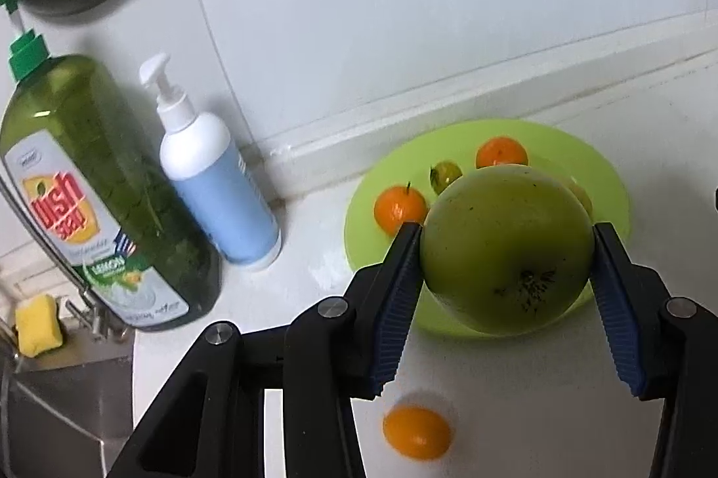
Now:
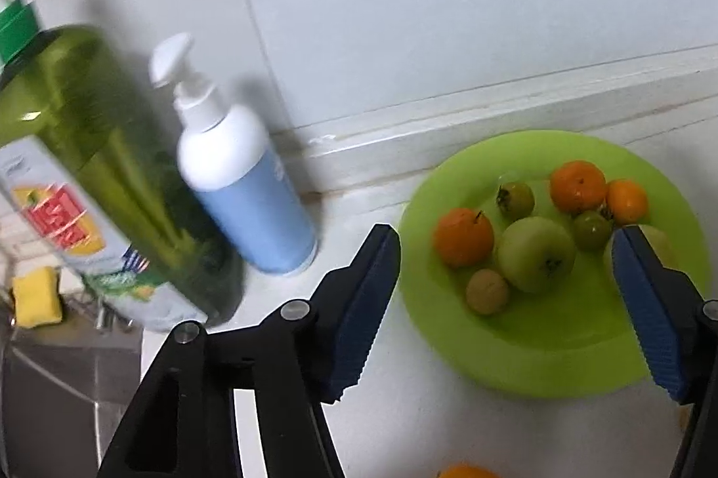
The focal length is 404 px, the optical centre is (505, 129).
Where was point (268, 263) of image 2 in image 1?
[237, 252]
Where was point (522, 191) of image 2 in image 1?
[451, 169]
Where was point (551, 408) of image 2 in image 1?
[493, 353]
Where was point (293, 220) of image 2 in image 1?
[256, 211]
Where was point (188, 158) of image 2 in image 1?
[167, 154]
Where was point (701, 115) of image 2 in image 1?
[626, 93]
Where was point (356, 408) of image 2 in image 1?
hidden
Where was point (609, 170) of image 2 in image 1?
[533, 145]
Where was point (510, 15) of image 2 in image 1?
[425, 22]
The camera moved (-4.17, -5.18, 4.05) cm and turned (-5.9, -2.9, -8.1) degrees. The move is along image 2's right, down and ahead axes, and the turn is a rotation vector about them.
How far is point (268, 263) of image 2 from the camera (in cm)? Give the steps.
Same point in image 1: (237, 252)
Lens distortion: too large to triangulate
Depth ≈ 23.2 cm
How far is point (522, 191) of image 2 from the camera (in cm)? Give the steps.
Same point in image 1: (451, 169)
Lens distortion: small
With the camera's turn undone = (451, 169) rotated by (5.9, 2.9, 8.1) degrees = (470, 121)
Disparity in y = 121 - 191 = -70 px
Pixels from centre = 121 - 129 = -8 px
Depth = (focal length * move down - pixels from centre * move ahead) / disparity = (404 * (-5.18) - (-8) * 4.05) / (-70) = (-2092.72 - (-32.4)) / (-70) = -2060.32 / (-70) = 29.4 cm
